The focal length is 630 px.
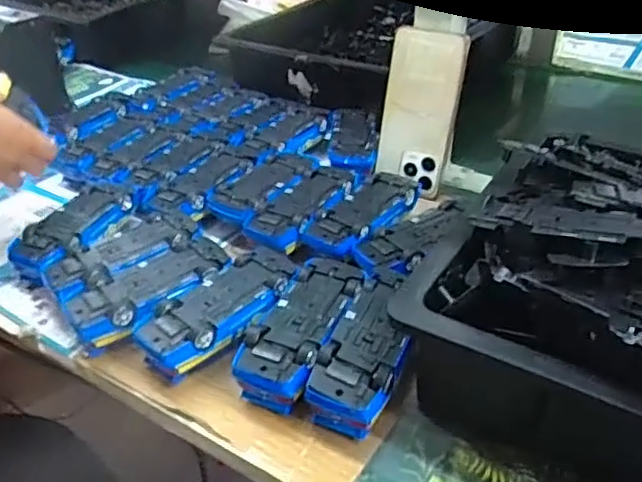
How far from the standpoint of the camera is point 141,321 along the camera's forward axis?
462 millimetres

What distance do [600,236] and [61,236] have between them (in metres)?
0.43

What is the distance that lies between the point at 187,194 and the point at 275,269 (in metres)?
0.15

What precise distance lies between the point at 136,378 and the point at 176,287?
0.07m

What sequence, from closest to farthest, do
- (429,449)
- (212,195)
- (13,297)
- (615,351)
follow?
(615,351)
(429,449)
(13,297)
(212,195)

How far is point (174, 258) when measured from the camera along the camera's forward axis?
20.21 inches

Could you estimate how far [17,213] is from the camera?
2.157ft

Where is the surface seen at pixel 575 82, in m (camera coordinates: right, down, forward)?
(0.412, -0.257, 1.016)

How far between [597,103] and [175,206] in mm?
724

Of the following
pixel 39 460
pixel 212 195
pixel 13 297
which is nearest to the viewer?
pixel 13 297

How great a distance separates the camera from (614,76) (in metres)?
0.98

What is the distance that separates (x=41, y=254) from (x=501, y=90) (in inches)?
32.20

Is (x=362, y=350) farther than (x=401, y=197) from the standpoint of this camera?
No

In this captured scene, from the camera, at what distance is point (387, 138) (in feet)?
2.20

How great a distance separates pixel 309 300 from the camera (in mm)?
467

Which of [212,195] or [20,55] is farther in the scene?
[20,55]

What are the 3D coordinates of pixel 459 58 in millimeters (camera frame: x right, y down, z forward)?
(136, -179, 617)

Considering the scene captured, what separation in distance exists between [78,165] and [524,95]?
767 mm

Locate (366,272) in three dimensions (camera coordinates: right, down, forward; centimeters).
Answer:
(3.6, 2.5, 49.1)

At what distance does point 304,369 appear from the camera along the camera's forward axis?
0.41m

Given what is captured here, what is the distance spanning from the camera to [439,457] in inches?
15.80

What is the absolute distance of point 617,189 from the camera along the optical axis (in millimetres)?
424
